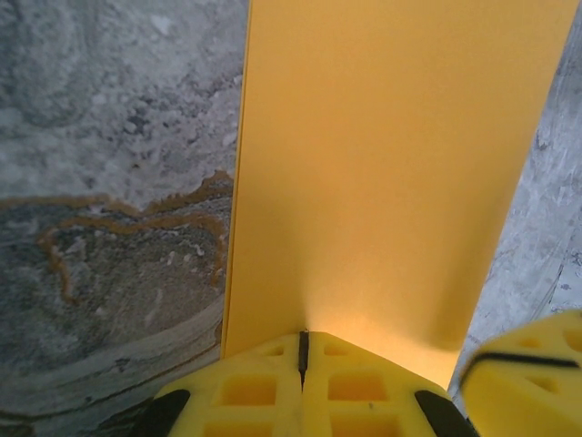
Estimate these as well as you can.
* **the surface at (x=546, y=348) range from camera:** 8.9 centimeters.
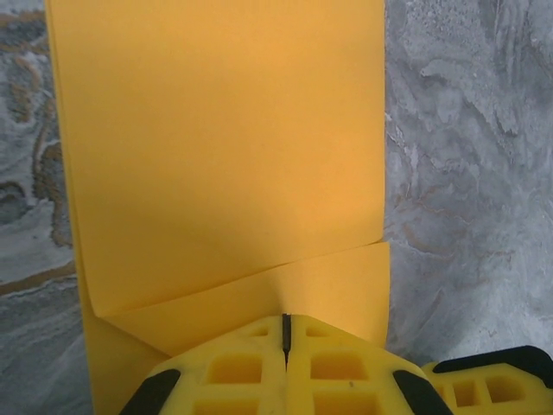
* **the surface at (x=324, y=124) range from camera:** 10.1 centimeters.
